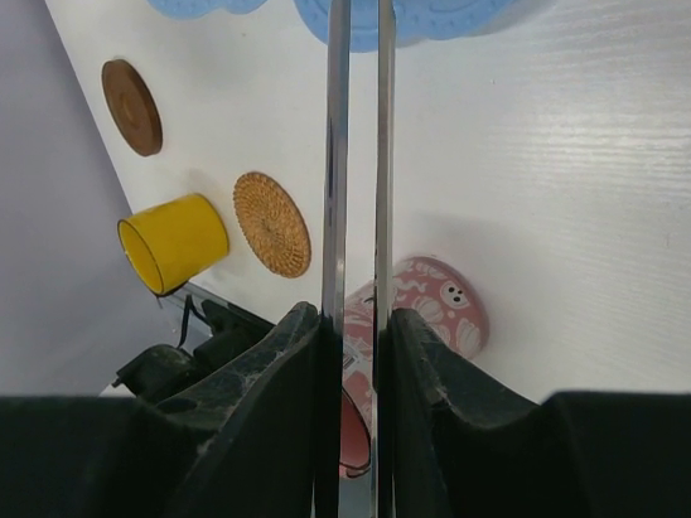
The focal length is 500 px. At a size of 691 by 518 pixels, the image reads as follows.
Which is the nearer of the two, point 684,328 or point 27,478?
point 27,478

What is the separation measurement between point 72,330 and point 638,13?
31.79 inches

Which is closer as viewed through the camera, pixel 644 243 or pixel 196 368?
pixel 644 243

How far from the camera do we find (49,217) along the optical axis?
0.707 metres

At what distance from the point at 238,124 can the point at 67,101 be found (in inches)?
15.79

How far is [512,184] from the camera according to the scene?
0.869ft

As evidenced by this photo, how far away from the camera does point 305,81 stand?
34.6 centimetres

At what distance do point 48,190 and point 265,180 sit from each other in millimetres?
433

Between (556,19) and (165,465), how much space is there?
0.235 metres

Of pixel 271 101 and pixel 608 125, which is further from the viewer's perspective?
pixel 271 101

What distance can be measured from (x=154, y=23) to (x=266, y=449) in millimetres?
489

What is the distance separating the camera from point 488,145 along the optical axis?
10.42 inches

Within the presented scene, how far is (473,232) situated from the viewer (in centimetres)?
29.9

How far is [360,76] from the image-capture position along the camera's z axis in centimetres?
30.8

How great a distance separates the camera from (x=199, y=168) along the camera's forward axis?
0.524 metres

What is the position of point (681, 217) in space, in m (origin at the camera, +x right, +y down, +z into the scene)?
(0.148, -0.018, 0.210)

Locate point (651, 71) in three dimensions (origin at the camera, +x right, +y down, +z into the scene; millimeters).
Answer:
(125, -77, 194)

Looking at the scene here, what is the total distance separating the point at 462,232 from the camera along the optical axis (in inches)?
12.04

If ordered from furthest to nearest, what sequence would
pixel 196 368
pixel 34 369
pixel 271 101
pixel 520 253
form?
pixel 34 369 > pixel 196 368 > pixel 271 101 > pixel 520 253

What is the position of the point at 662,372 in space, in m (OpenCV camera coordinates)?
(0.165, 0.059, 0.250)

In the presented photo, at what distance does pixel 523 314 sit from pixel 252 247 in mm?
294

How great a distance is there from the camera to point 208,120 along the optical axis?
1.528 feet

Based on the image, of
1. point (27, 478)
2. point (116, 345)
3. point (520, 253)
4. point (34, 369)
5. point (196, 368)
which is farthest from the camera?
point (116, 345)
